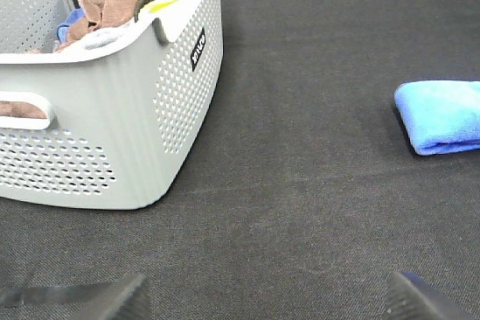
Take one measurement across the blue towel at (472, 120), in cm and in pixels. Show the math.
Physical size ~ 8.1 cm
Opposite edges: (470, 81), (475, 148)
Size in the image = sqrt((475 - 470)**2 + (148 - 81)**2) = 67 px
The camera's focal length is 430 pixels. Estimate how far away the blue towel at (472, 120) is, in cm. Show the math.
Distance = focal length * physical size / size in the image = 430 * 8.1 / 67 = 52.0 cm
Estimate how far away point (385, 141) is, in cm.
51.9
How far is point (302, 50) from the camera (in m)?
0.647
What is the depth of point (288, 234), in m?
0.431
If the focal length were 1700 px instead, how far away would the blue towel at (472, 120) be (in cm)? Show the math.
Distance = focal length * physical size / size in the image = 1700 * 8.1 / 67 = 205.5 cm
